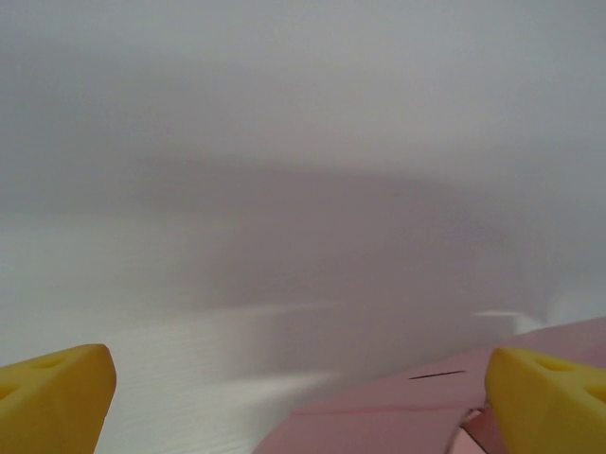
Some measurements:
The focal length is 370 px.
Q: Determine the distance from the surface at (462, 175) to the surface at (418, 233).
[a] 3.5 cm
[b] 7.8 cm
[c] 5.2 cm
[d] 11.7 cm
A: [b] 7.8 cm
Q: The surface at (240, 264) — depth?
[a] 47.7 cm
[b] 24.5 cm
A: [b] 24.5 cm
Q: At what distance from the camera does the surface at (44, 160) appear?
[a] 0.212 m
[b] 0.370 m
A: [a] 0.212 m
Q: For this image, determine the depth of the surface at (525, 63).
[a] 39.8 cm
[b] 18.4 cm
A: [a] 39.8 cm
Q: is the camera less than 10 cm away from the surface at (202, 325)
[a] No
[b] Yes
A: [a] No
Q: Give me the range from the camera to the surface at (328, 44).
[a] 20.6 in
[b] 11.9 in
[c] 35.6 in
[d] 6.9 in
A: [b] 11.9 in
